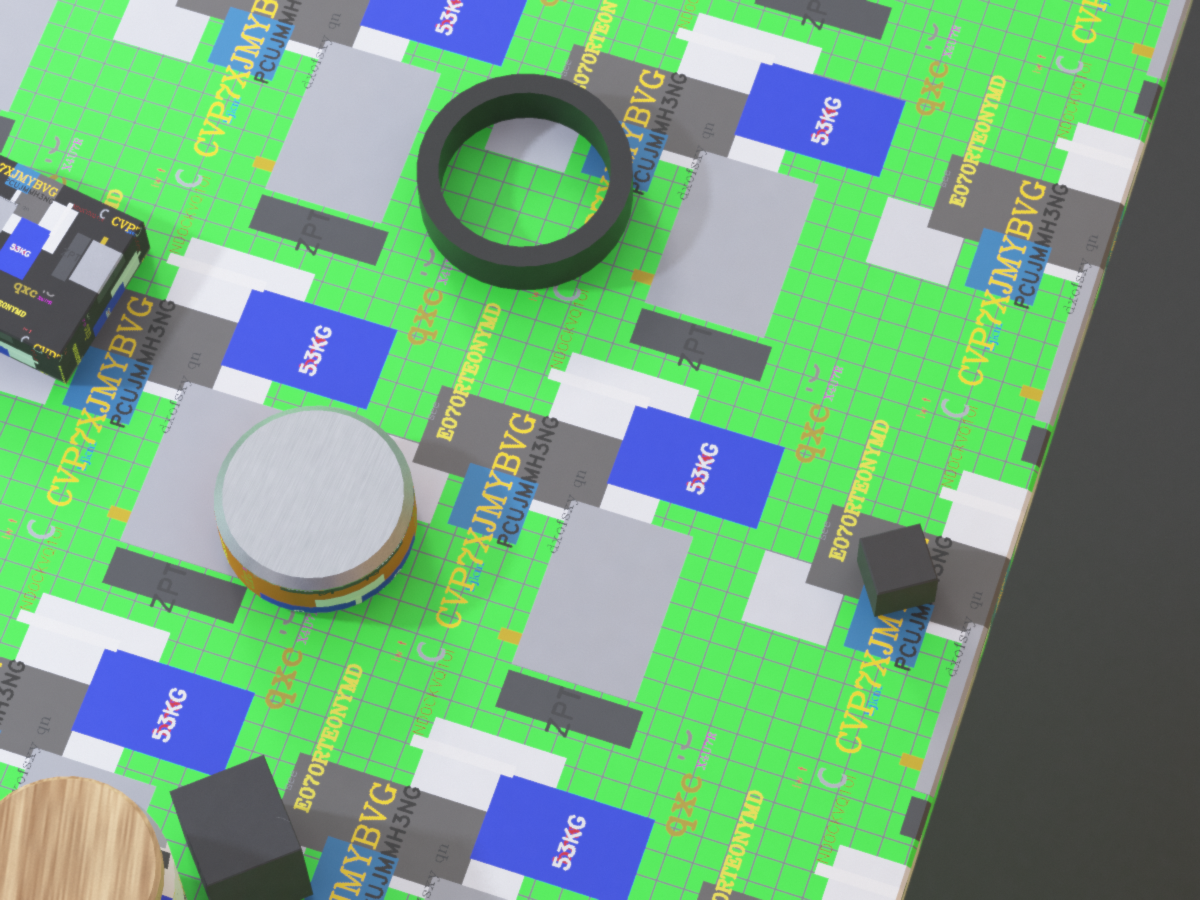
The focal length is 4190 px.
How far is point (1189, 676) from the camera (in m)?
2.598
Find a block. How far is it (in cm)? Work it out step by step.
Pixel: (242, 835)
Opposite edges: (194, 861), (291, 823)
Size in the image = sqrt((291 - 194)^2 + (861 - 823)^2) = 104 px
True size: about 4.2 cm
Depth = focal length * true size / size in the image = 4190 * 4.2 / 104 = 169.2 cm
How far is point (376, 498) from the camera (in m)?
1.771
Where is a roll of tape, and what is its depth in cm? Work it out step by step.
Pixel: (511, 105)
Opposite edges: (417, 181), (632, 181)
Size in the image = 632 - 417 = 215 px
True size: about 9.5 cm
Depth = focal length * true size / size in the image = 4190 * 9.5 / 215 = 185.1 cm
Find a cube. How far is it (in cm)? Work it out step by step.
Pixel: (897, 570)
Opposite edges: (887, 531), (907, 608)
Size in the image = sqrt((907 - 887)^2 + (608 - 531)^2) = 80 px
True size: about 3.5 cm
Depth = focal length * true size / size in the image = 4190 * 3.5 / 80 = 183.3 cm
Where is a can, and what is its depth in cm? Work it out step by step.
Pixel: (315, 509)
Opposite edges: (295, 408), (336, 610)
Size in the image = sqrt((336 - 295)^2 + (610 - 408)^2) = 206 px
True size: about 8.8 cm
Depth = focal length * true size / size in the image = 4190 * 8.8 / 206 = 179.0 cm
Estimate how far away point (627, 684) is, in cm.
177.4
